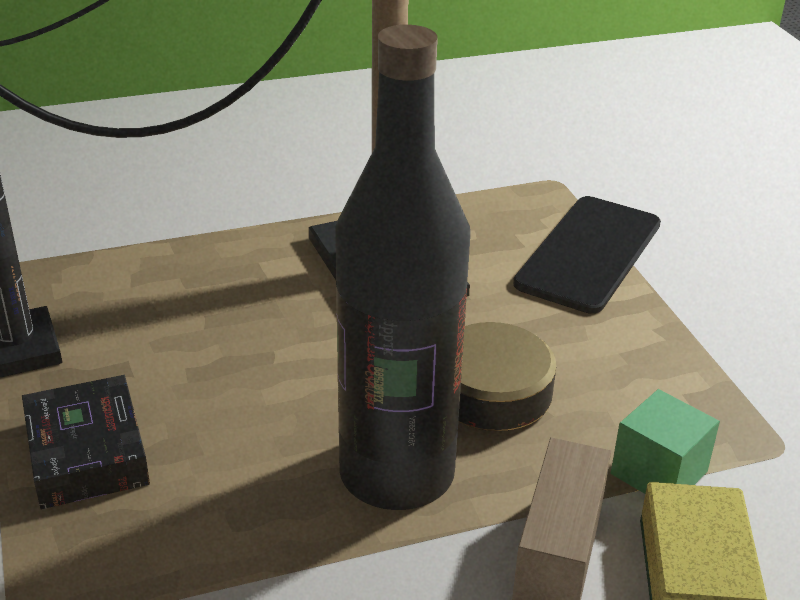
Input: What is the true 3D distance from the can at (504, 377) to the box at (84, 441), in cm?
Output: 27.8 centimetres
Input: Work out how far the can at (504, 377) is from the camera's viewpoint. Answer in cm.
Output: 78.4 centimetres
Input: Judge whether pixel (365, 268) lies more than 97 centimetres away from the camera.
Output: no
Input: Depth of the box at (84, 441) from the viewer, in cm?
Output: 73.8 centimetres
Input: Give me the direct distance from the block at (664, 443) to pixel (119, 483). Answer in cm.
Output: 34.3 centimetres
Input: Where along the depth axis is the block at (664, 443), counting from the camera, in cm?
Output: 71.9 centimetres
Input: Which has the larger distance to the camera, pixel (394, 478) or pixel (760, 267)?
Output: pixel (760, 267)
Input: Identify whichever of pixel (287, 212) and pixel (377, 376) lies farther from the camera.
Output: pixel (287, 212)
